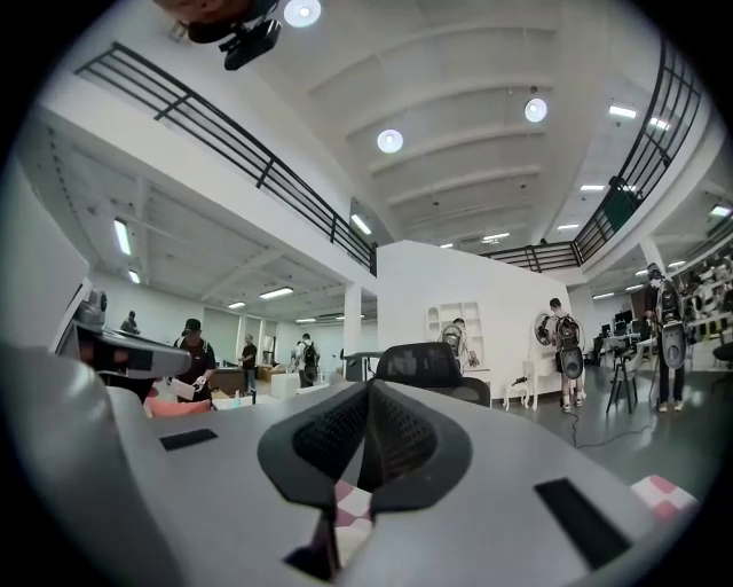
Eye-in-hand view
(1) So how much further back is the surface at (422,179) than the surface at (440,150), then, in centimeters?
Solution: approximately 107 centimeters
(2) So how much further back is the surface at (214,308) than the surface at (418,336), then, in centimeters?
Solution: approximately 156 centimeters
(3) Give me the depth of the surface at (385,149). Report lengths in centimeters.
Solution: approximately 319 centimeters
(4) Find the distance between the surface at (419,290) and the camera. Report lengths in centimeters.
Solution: approximately 375 centimeters
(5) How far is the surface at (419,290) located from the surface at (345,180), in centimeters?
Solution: approximately 335 centimeters
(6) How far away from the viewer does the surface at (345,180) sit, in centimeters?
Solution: approximately 396 centimeters
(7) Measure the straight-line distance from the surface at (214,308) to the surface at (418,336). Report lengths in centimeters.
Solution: approximately 681 centimeters
